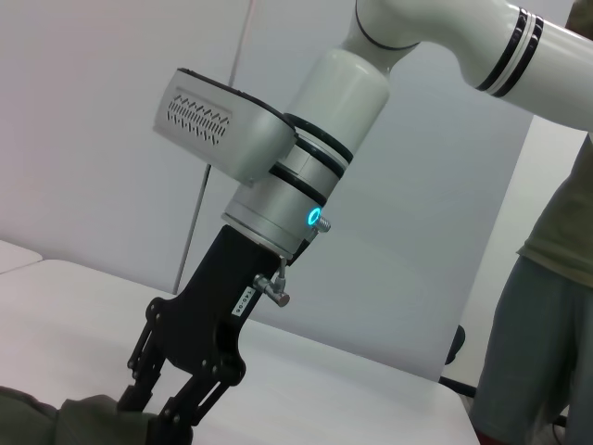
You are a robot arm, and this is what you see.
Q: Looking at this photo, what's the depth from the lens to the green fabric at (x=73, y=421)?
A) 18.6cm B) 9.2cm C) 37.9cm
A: C
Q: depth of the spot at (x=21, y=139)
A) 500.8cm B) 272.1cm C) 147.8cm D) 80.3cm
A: D
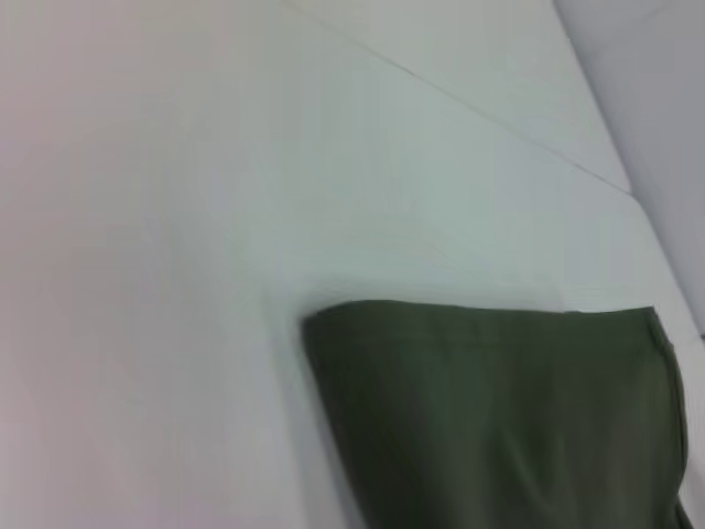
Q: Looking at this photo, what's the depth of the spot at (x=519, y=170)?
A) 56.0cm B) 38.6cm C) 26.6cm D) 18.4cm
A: A
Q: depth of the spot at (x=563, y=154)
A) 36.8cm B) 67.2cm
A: B
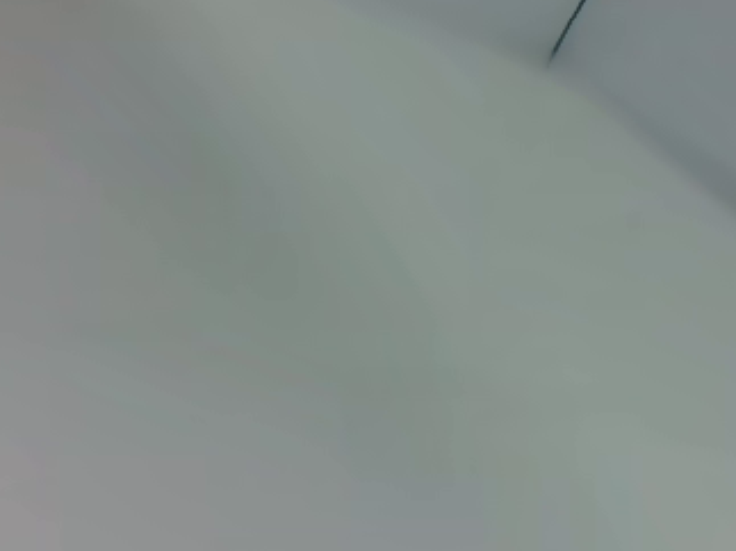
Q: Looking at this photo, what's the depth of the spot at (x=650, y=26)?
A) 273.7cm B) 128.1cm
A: B
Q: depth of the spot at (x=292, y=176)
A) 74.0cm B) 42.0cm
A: A
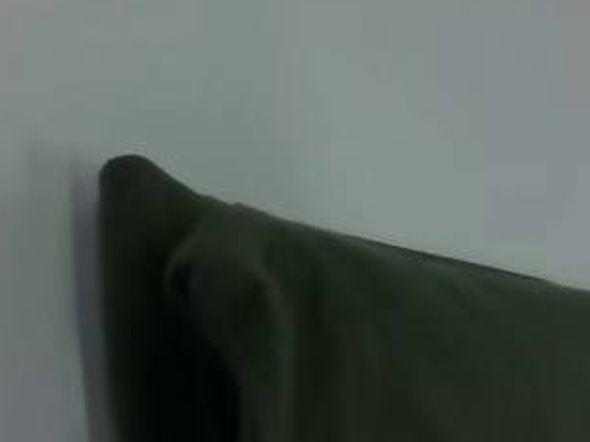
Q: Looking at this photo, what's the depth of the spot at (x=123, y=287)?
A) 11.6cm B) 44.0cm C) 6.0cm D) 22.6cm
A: D
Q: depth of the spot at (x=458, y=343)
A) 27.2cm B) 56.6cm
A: A
